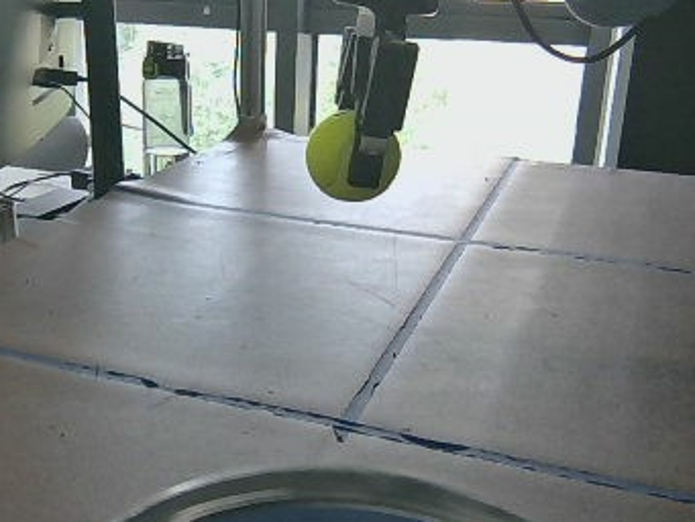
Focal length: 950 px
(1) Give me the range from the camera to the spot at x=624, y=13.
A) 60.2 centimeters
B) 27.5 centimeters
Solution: A)
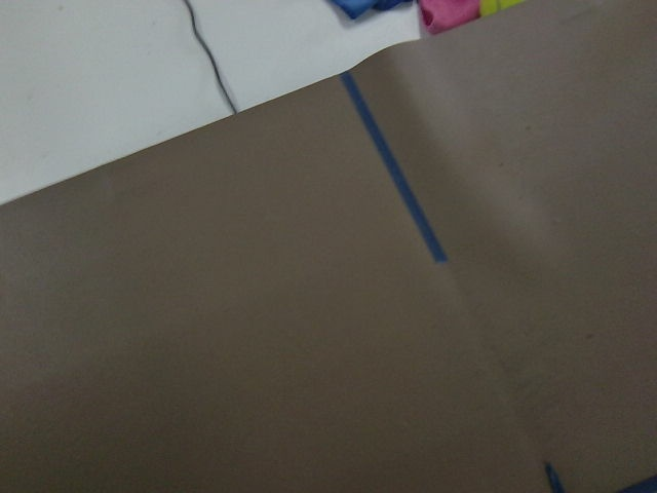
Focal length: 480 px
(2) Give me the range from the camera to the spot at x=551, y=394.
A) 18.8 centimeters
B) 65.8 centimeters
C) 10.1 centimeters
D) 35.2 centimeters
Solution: D)
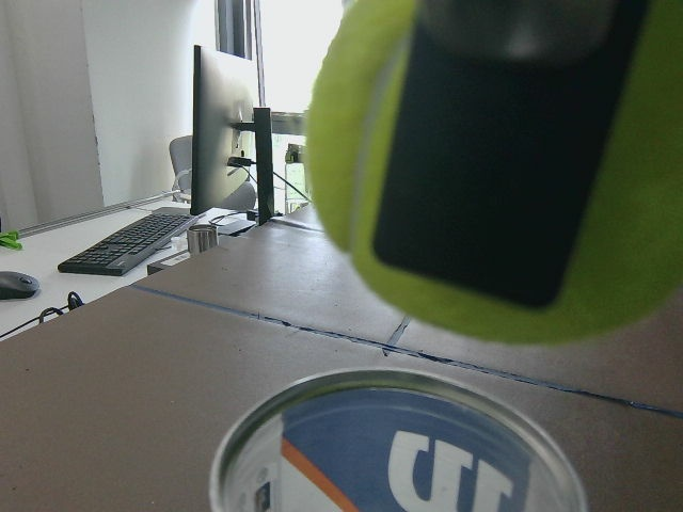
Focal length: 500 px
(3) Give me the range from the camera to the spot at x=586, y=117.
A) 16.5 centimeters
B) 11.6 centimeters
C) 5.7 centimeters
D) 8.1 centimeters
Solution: D)
